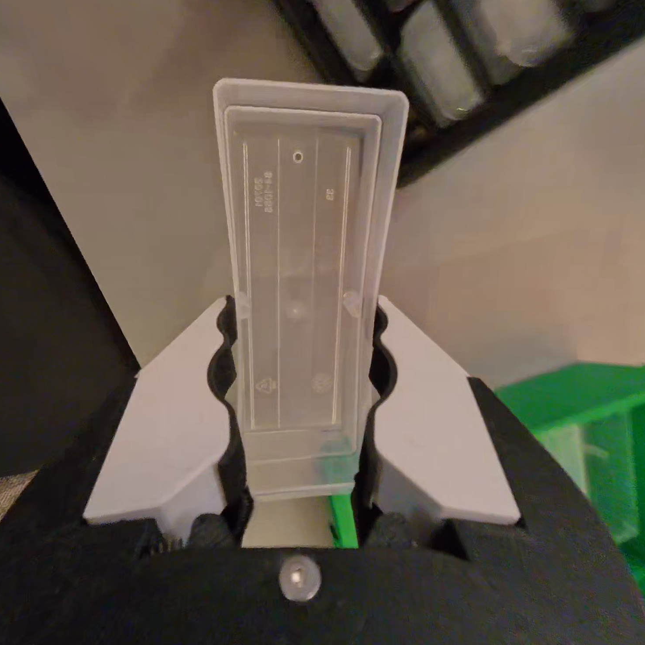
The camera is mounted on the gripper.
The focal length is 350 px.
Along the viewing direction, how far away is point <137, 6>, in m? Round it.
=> 0.24 m
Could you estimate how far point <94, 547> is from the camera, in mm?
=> 53 mm
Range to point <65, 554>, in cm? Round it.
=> 5 cm
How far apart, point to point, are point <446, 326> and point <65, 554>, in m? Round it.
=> 0.31 m
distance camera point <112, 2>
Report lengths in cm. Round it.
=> 23 cm
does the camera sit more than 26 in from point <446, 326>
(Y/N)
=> N
